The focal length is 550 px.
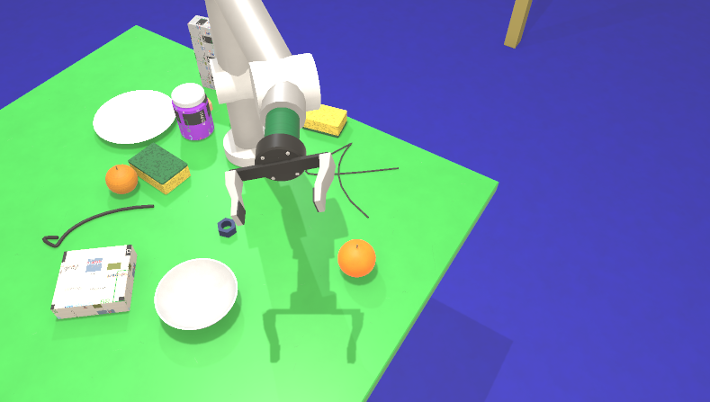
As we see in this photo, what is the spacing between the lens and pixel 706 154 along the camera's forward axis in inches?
92.75

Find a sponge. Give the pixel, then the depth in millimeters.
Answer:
(159, 168), 1097 millimeters

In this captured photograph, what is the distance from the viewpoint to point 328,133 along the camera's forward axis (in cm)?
121.6

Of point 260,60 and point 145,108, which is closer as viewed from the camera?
point 260,60

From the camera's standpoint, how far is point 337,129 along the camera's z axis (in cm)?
119.4

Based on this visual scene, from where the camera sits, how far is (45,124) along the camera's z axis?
122.7 centimetres

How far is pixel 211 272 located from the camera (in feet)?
3.158

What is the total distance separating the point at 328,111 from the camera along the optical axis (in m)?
1.216

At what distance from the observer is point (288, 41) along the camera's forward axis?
9.299 ft

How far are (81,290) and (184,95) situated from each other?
44.4 centimetres

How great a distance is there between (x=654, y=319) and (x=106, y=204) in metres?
1.726

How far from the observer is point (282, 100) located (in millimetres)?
750

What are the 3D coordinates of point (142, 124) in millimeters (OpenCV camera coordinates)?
(-481, -173, 1227)

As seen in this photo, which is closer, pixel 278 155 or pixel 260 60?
pixel 278 155

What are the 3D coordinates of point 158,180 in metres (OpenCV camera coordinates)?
(-0.389, -0.041, 1.077)

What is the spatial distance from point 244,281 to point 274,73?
0.391 m

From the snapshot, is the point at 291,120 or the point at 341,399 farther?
the point at 341,399

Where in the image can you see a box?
(94, 281)

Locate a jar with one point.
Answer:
(193, 111)

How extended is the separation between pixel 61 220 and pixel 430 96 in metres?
1.854
